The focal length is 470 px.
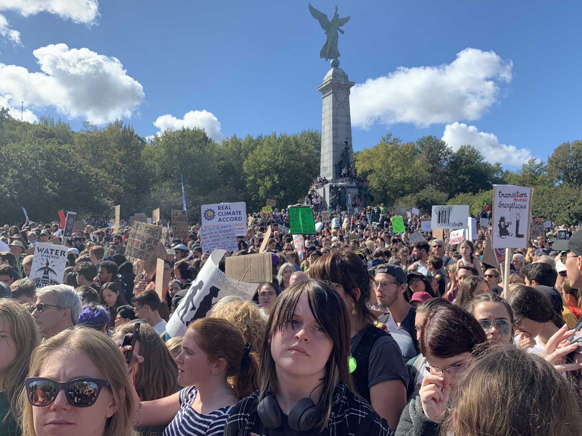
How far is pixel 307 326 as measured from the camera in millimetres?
1779

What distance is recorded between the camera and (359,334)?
2.59m

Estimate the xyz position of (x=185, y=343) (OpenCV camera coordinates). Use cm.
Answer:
(-53, 64, 239)

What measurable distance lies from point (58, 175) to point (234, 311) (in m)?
37.8

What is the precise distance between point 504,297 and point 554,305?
0.52 m

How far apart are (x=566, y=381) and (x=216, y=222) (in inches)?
313

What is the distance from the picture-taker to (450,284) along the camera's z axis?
23.2 ft

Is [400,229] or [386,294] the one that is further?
[400,229]

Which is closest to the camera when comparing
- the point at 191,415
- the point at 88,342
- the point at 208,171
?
the point at 88,342

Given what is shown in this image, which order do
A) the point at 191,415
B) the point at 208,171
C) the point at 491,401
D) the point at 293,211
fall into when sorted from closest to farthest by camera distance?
the point at 491,401 < the point at 191,415 < the point at 293,211 < the point at 208,171

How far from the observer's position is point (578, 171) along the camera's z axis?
54.8 meters

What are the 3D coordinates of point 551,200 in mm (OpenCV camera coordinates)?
(21121, -1428, 38797)

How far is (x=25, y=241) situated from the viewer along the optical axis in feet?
51.7

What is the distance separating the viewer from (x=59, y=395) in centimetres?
166

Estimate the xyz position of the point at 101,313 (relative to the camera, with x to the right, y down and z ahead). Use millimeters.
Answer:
(-1695, 858, 4179)

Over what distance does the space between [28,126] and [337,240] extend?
55265 millimetres

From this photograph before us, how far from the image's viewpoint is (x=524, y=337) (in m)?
3.17

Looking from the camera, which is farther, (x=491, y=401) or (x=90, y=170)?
(x=90, y=170)

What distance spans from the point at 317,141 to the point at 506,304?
63.5m

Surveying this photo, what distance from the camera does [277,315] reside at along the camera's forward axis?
1.86 meters

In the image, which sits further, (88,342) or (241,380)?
(241,380)

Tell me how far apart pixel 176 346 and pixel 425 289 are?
123 inches

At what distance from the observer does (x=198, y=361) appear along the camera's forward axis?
91.2 inches
